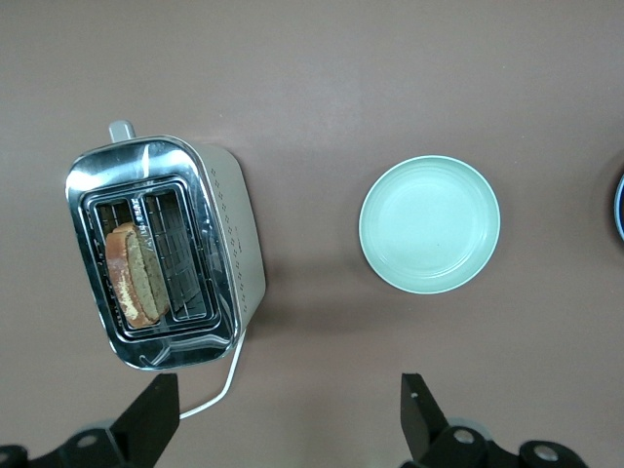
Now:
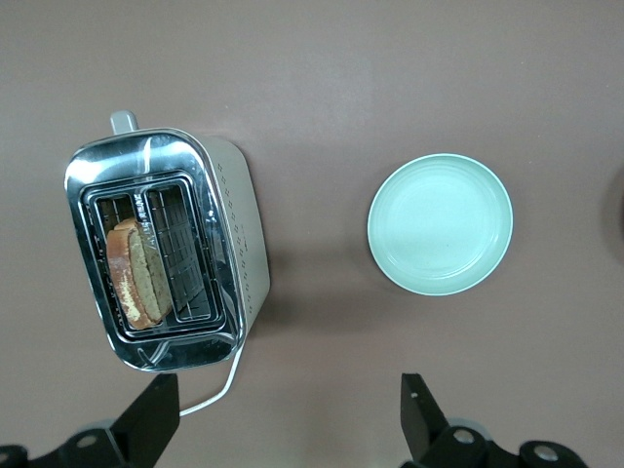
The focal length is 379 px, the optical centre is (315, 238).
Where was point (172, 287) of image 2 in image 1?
[169, 288]
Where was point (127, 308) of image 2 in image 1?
[125, 307]
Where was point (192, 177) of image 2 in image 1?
[186, 181]
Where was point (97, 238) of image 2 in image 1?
[96, 242]
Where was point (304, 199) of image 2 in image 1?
[297, 202]
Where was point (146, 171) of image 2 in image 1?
[143, 176]
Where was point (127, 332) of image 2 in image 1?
[126, 333]
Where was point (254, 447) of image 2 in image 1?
[254, 448]
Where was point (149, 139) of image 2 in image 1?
[146, 146]
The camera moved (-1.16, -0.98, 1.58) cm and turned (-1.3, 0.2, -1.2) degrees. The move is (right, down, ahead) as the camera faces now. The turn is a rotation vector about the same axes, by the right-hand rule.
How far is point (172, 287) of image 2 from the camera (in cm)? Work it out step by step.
Same point in image 1: (169, 288)
Lens distortion: small
Corrected for the turn = (169, 288) rotated by (1.3, -0.2, 1.2) degrees = (167, 276)
Disparity in y = 276 - 287 = -11 px
Pixels from centre = 276 - 238 = 38 px
Depth = (focal length * move down - pixels from centre * move ahead) / disparity = (379 * (-0.98) - 38 * 1.58) / (-11) = (-371.42 - 60.04) / (-11) = -431.46 / (-11) = 39.2 cm
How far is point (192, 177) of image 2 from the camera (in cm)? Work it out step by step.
Same point in image 1: (186, 181)
Lens distortion: small
Corrected for the turn = (186, 181) rotated by (1.3, -0.2, 1.2) degrees = (185, 169)
Disparity in y = 169 - 177 = -8 px, too small to triangulate
Depth by eye ≈ 35.9 cm
